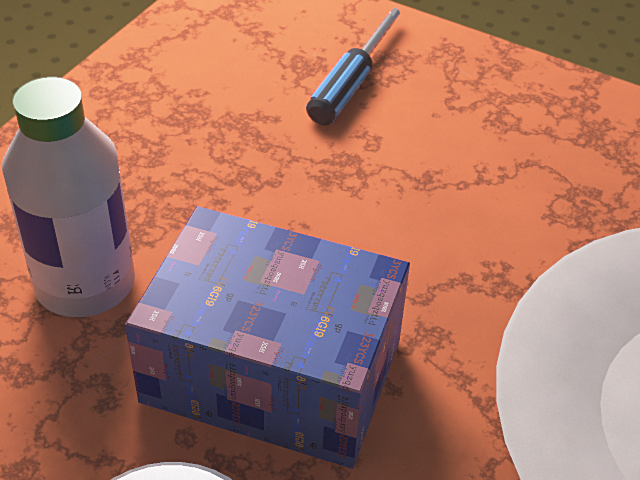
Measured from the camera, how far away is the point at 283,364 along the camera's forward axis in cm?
44.6

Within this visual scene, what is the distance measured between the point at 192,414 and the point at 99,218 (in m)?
0.10

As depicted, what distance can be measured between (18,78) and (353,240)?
1.39m

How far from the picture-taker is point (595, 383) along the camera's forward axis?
1.684ft

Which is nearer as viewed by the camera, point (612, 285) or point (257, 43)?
point (612, 285)

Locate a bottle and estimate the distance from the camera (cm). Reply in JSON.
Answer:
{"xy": [67, 202], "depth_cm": 48.0}

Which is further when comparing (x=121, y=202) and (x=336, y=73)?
(x=336, y=73)

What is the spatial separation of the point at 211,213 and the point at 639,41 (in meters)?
1.63

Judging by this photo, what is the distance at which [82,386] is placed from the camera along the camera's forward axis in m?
0.51

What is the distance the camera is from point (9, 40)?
1.91 metres

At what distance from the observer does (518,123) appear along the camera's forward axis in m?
0.66

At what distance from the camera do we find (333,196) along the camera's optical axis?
1.990 ft

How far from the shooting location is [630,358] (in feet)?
1.73

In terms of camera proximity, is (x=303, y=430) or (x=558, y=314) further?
(x=558, y=314)

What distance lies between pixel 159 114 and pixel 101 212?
0.17 metres

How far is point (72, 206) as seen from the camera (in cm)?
48.3

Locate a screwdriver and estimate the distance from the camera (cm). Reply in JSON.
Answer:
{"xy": [346, 77], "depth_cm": 65.2}

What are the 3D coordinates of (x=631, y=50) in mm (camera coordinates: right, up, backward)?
(580, 353, -1939)

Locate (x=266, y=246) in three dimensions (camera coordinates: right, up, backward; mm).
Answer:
(-25, -3, -493)
